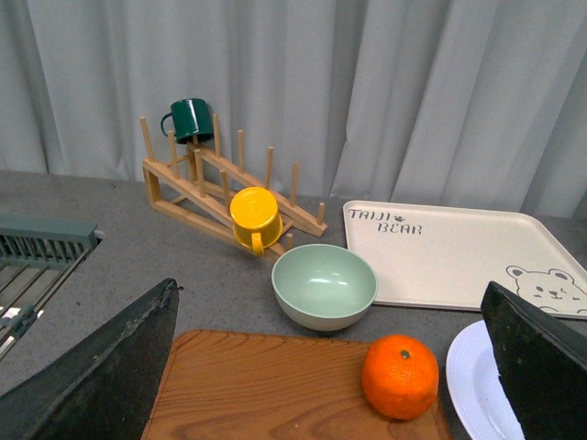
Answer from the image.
Input: In the camera on the hand, the orange at pixel (398, 375) is how much up or down from the gripper center line? Roughly is fine. Spell it out.
Output: twenty-three centimetres down
Input: Could you tell me how far to the left or right the orange at pixel (398, 375) is from the fingers? Roughly is fine. Spell it out.
Output: nine centimetres right
Input: Give the along-axis distance from the fingertip plane to the orange at pixel (398, 375). Roughly is fine. Spell it out.
Output: fifteen centimetres
